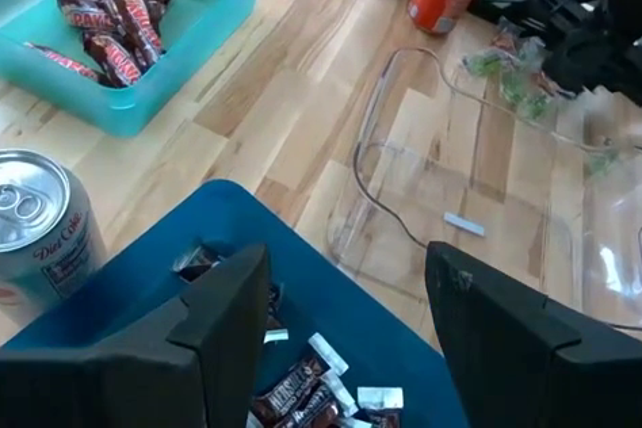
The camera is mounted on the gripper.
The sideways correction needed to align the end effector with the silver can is 0.141 meters left.
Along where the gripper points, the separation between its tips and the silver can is 0.076 meters.
